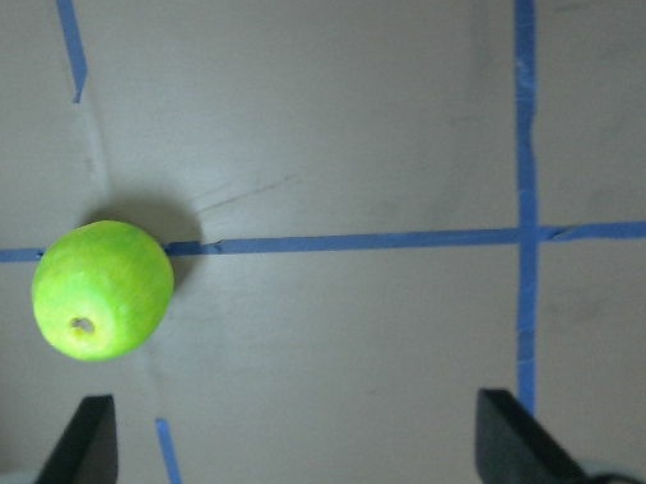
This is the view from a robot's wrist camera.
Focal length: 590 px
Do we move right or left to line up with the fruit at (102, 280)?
left

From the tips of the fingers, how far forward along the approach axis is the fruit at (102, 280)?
roughly 0.17 m

